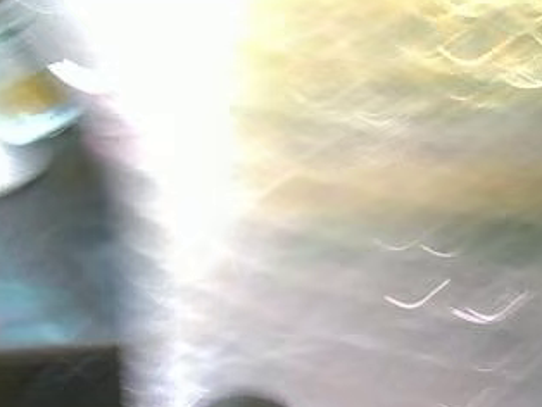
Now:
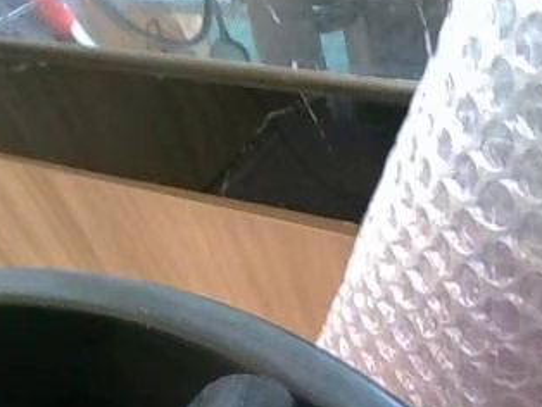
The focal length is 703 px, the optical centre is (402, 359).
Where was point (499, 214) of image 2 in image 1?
out of view
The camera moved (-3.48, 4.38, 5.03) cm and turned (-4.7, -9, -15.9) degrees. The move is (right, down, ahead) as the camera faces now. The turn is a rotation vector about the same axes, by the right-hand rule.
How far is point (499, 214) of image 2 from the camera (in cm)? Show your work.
In image 1: out of view, so can't triangulate
Depth by eye ≈ 12.4 cm
